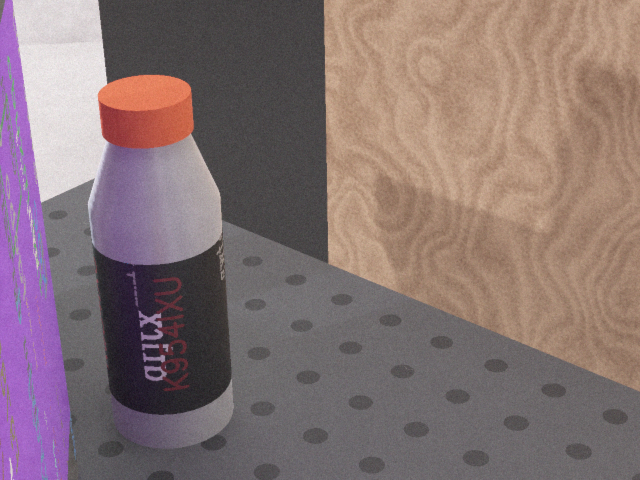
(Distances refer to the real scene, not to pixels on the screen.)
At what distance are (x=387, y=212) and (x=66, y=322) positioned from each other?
31.0cm

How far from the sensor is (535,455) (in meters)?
0.45

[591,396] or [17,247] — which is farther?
[591,396]

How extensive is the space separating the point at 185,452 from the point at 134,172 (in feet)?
0.35

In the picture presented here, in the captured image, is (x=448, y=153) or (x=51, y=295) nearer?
(x=51, y=295)

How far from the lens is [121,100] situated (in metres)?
0.41

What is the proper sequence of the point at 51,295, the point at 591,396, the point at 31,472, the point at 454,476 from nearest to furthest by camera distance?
the point at 31,472 → the point at 51,295 → the point at 454,476 → the point at 591,396

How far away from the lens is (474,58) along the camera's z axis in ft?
2.31

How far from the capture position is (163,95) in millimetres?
408

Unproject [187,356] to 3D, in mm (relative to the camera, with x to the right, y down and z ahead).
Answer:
(-45, 40, 437)

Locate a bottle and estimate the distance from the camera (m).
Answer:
(160, 267), 0.417 m

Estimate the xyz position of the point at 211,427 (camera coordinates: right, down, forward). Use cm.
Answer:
(-3.9, 6.7, 45.7)

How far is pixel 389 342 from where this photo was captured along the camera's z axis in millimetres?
510

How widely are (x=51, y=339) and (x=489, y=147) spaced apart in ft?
1.27

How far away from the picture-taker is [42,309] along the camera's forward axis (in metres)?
0.37

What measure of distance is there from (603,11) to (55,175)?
1522 mm

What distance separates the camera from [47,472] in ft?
1.13

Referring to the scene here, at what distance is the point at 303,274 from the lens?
0.56m
